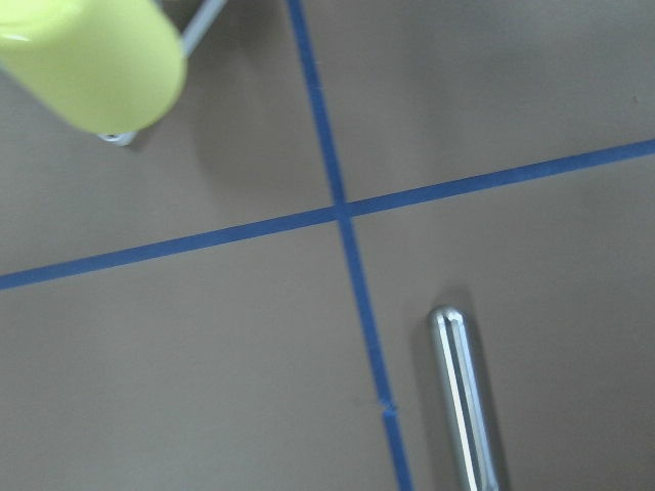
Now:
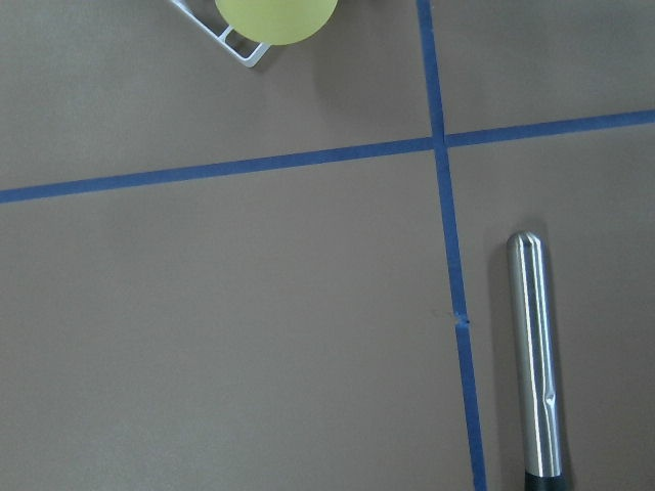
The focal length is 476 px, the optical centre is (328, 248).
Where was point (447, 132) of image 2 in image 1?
[349, 200]
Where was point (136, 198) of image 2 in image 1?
[9, 304]
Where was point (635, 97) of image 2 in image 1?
[553, 142]
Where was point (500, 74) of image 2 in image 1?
[402, 130]
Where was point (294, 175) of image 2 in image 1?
[183, 262]
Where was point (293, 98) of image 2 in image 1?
[175, 177]
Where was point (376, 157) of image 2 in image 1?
[273, 233]
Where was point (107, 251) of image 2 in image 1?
out of view
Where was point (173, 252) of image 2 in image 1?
[55, 361]
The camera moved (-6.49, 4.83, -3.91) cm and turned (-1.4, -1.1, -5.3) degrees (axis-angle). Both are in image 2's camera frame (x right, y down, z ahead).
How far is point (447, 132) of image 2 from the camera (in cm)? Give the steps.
Match in image 1: (349, 200)
Lens distortion: small
Corrected for the turn = (349, 200) rotated by (1.4, 1.1, 5.3) degrees = (363, 191)
Parallax in x = 363 − 447 = -84 px
Pixels from centre = 363 − 328 = 35 px
Depth = (focal length × move right − pixels from centre × move ahead) ÷ parallax = (476 × (-6.49) − 35 × (-3.91)) ÷ (-84) = (-3089.24 − (-136.85)) ÷ (-84) = -2952.39 ÷ (-84) = 35.1 cm
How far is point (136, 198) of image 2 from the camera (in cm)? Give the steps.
Match in image 1: (9, 304)
Lens distortion: small
Corrected for the turn = (9, 304) rotated by (1.4, 1.1, 5.3) degrees = (19, 263)
Parallax in x = 19 − 136 = -117 px
Pixels from centre = 19 − 328 = -309 px
Depth = (focal length × move right − pixels from centre × move ahead) ÷ parallax = (476 × (-6.49) − (-309) × (-3.91)) ÷ (-117) = (-3089.24 − 1208.19) ÷ (-117) = -4297.43 ÷ (-117) = 36.7 cm
